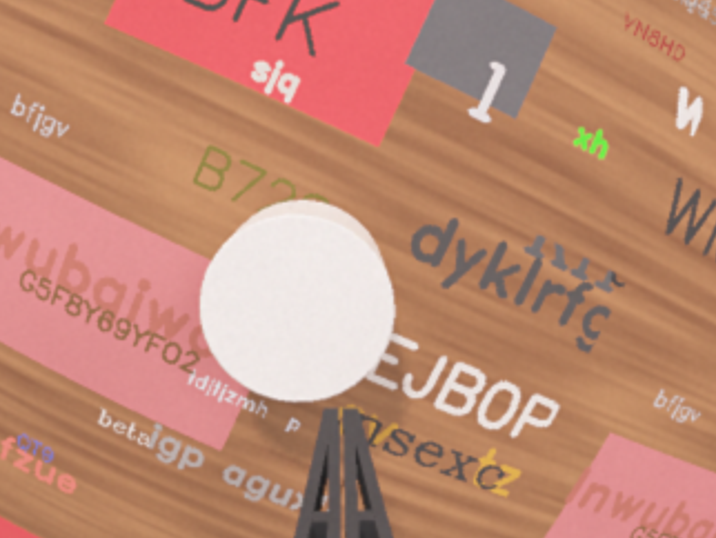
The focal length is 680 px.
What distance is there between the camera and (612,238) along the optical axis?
167 mm

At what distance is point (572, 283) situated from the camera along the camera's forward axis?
0.556ft

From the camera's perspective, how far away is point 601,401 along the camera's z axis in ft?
0.580

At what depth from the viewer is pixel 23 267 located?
0.539 feet

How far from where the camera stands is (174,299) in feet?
0.548

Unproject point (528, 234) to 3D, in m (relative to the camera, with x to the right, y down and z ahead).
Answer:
(0.042, -0.008, 0.166)

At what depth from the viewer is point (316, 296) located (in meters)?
0.140

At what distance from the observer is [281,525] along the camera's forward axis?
0.595 feet

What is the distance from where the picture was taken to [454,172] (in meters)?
0.163

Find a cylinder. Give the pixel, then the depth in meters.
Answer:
(299,303), 0.140 meters

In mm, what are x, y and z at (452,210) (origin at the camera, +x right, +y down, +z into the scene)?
(23, -14, 164)
